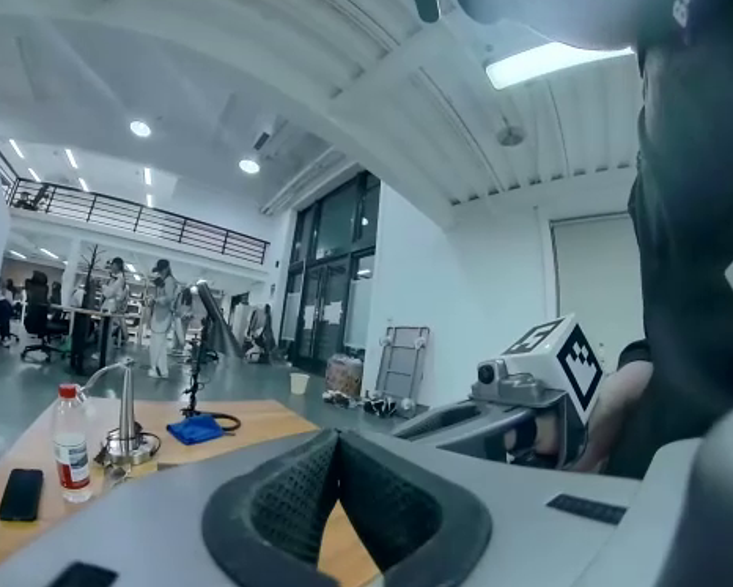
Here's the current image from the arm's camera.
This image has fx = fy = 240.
The distance from the camera to pixel 225,265 comes out to 5.22 m.
Subtracting the depth of pixel 507,328 from that of pixel 419,249 gives 0.93 m.
The camera's distance to pixel 280,350 is greater than its distance to pixel 433,293 by 2.39 m.
Pixel 502,197 has a depth from the camera of 2.56 m.
The estimated depth of pixel 164,166 from the camera is 3.93 m.
